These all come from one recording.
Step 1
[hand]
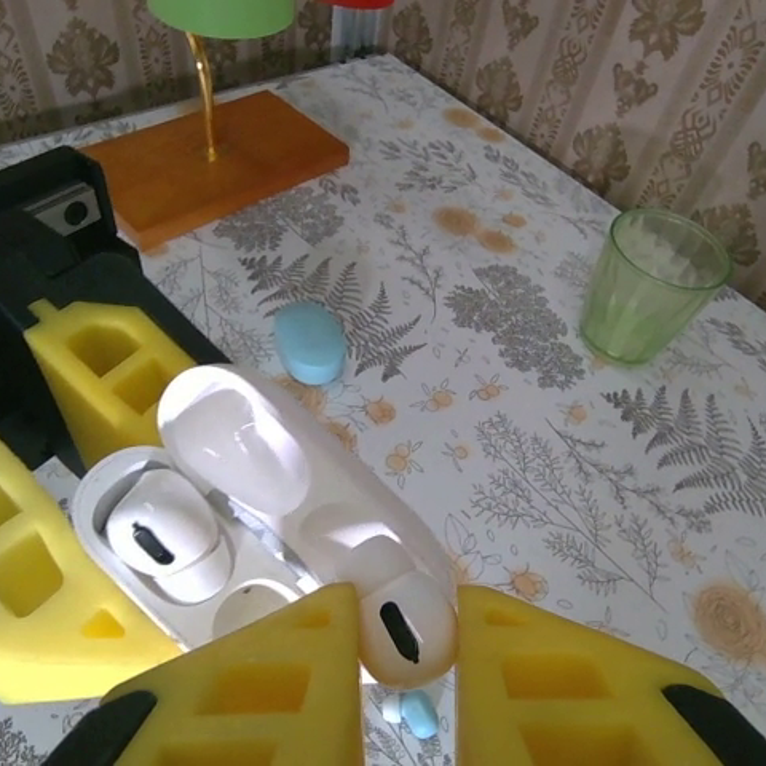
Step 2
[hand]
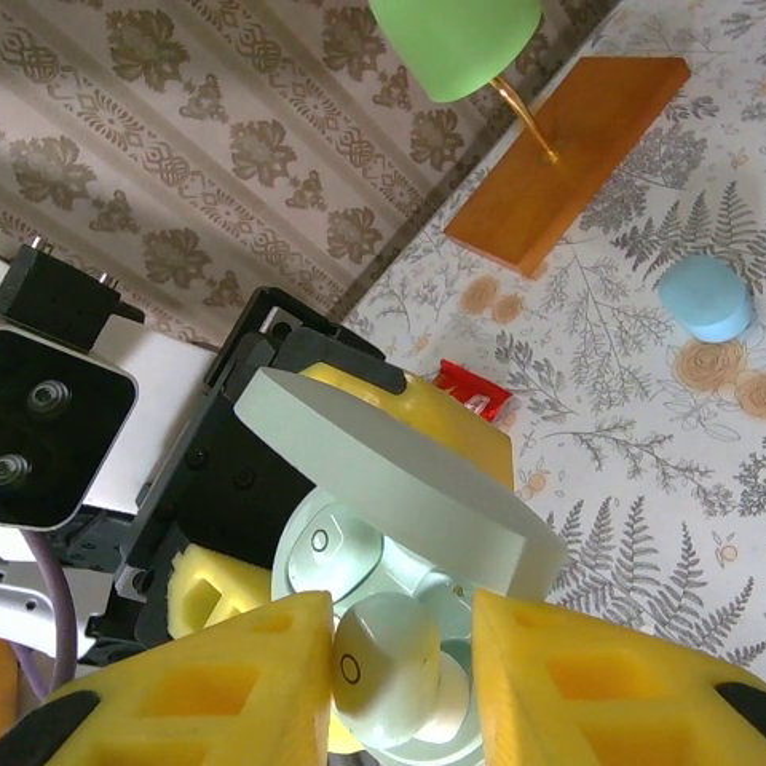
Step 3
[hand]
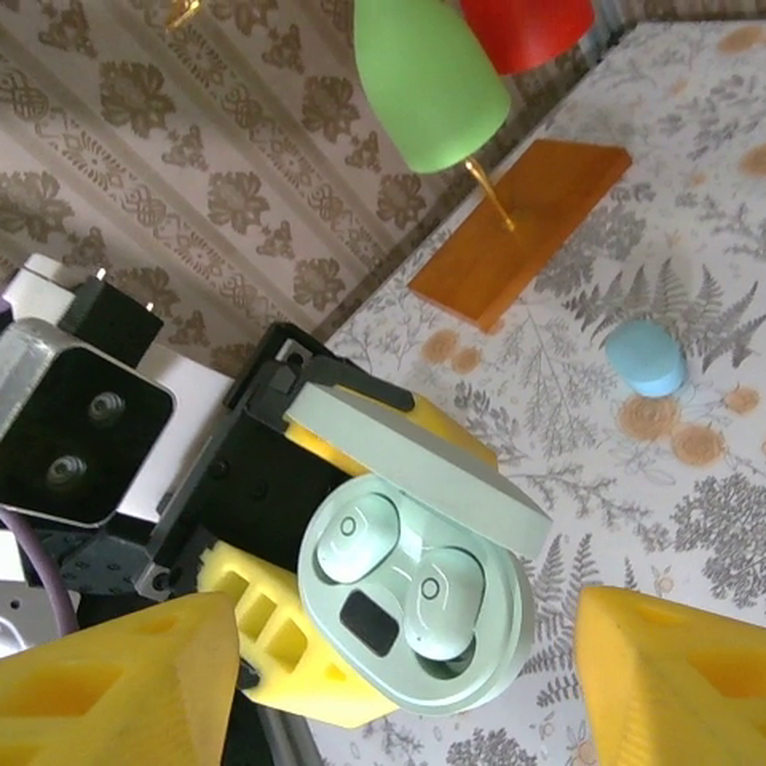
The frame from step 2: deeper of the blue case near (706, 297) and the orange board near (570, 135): orange board
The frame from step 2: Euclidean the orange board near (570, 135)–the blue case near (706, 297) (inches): 9.7
